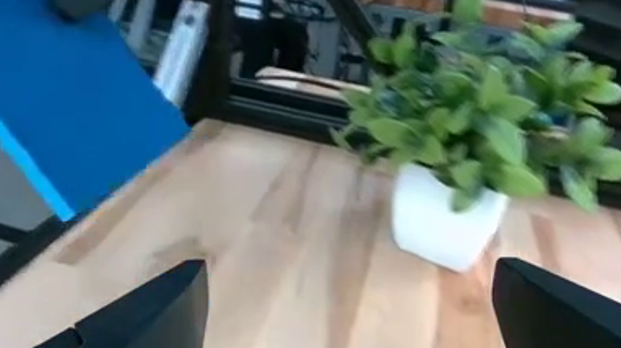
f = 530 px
From the fingertips, the distance to the blue sponge @ (46, 77) comes to 14 centimetres.
